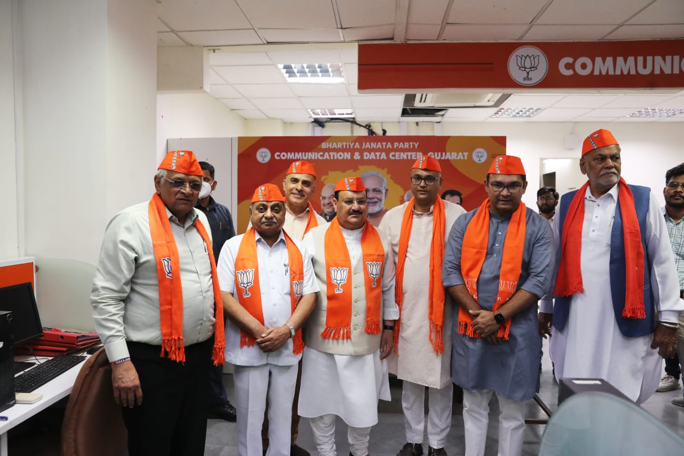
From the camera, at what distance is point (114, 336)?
178 centimetres

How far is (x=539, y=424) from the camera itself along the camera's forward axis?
123 inches

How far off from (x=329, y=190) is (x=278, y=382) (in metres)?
2.19

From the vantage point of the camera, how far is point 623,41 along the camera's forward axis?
398cm

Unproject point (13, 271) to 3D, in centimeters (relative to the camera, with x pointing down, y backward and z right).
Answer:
(25, -256, -192)

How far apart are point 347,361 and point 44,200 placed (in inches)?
84.4

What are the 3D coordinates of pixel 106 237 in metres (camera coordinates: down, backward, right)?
(0.04, -1.86, -1.01)

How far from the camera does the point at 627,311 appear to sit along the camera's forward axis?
2210 millimetres

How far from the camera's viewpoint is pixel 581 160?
2528 millimetres

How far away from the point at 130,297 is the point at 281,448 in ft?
3.67

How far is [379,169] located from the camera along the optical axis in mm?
4128

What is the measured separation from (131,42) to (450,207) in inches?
96.1

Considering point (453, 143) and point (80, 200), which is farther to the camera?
point (453, 143)

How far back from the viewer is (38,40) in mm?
2725

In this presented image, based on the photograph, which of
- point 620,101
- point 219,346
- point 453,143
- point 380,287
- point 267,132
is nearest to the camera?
point 219,346

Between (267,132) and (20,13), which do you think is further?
(267,132)

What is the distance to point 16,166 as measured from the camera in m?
2.72

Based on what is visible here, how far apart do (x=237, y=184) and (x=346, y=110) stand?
394cm

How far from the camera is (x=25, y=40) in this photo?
8.95 feet

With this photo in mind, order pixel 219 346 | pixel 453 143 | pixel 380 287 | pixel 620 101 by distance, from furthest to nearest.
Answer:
pixel 620 101, pixel 453 143, pixel 380 287, pixel 219 346

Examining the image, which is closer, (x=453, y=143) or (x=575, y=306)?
(x=575, y=306)

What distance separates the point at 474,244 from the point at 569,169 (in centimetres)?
776

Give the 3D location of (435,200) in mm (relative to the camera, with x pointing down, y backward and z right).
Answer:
(-173, -2728, 586)
